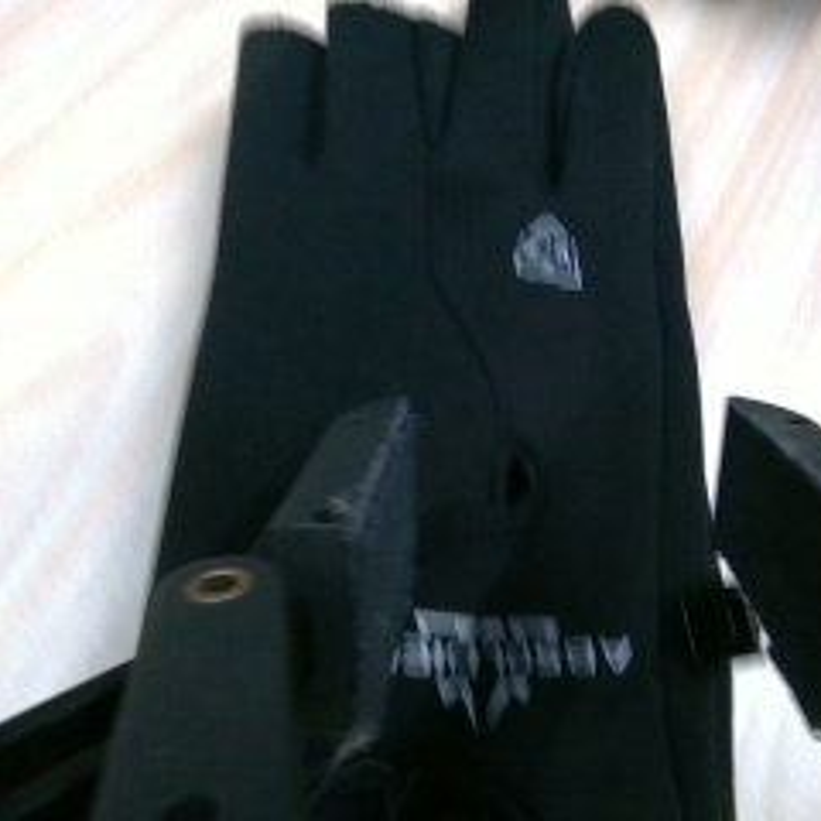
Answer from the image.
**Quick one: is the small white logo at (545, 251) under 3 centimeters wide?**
yes

